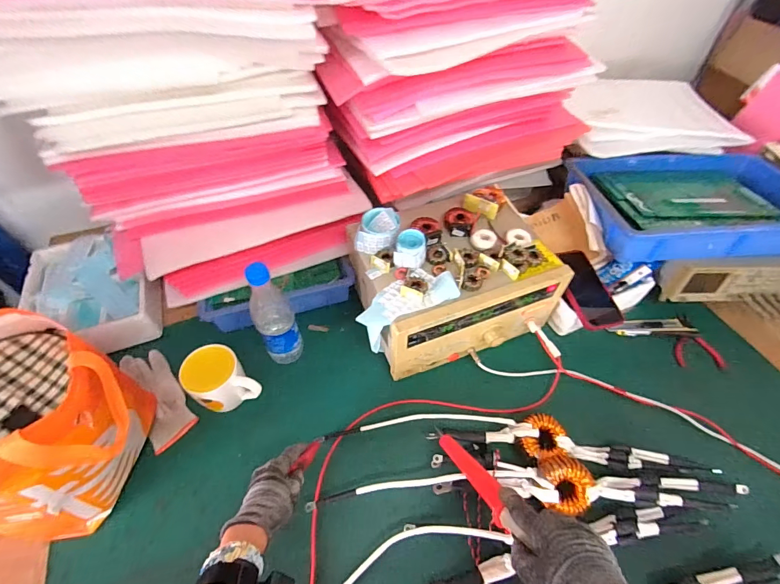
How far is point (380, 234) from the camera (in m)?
0.63
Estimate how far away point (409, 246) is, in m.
0.59
